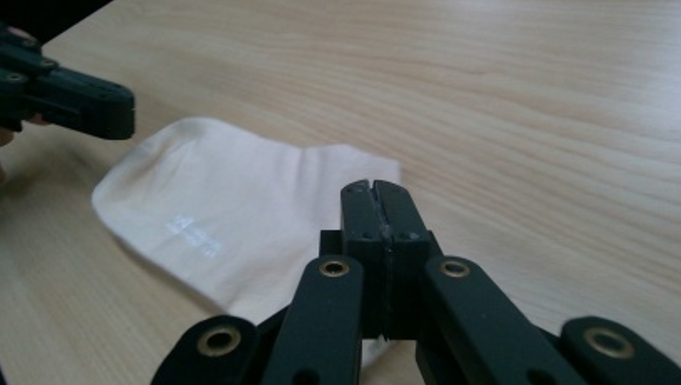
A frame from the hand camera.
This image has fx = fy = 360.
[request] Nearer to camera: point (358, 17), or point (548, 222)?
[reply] Point (548, 222).
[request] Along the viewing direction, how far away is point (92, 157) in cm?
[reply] Around 24.9 cm.
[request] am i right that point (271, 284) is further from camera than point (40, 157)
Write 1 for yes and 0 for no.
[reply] 0
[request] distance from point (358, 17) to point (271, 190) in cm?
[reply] Around 16.5 cm.
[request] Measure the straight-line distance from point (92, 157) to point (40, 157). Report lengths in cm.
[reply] Around 5.3 cm.
